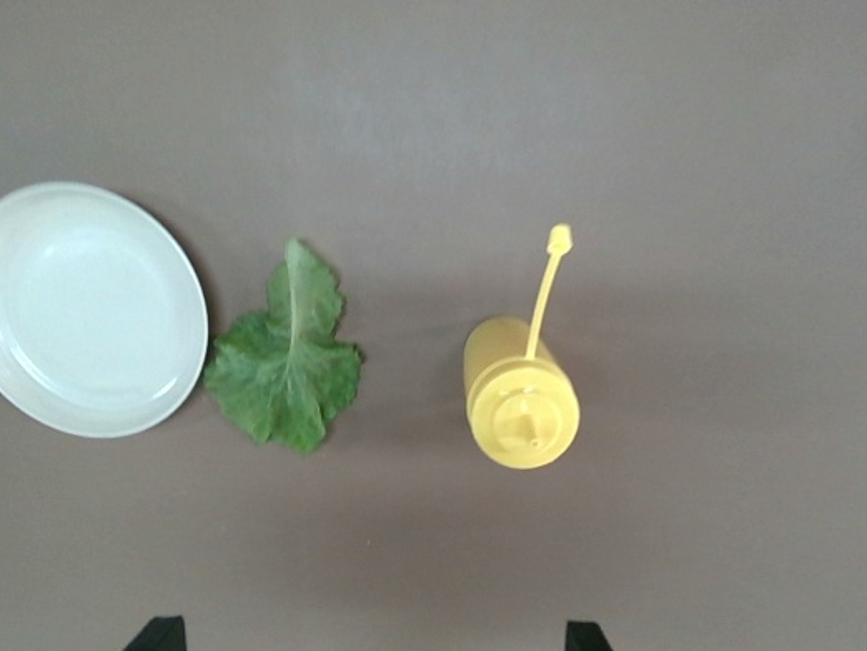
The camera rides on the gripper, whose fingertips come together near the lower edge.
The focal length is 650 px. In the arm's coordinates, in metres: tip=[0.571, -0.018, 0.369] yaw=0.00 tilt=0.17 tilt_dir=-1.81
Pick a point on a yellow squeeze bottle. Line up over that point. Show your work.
Yellow squeeze bottle: at (523, 408)
Going straight down, the gripper lands at: (425, 346)
Gap right in the picture ≈ 0.059 m
Gap up in the picture ≈ -0.001 m
Picture right, in the arm's axes = (cos(yaw), sin(yaw)) = (cos(0.00), sin(0.00)) = (1.000, 0.000)
Picture up, in the arm's axes = (-sin(yaw), cos(yaw)) = (0.000, 1.000)
Move = gap right × picture right + gap up × picture up = 0.059 × (1.000, 0.000) + (-0.001) × (0.000, 1.000) = (0.059, -0.001) m
Target = tip + move = (0.571, -0.018) + (0.059, -0.001) = (0.630, -0.019) m
Distance to move = √(0.059² + (-0.001)²) = 0.059 m
Already lined up (within 0.02 m)? 0.059 ≥ 0.02, so no
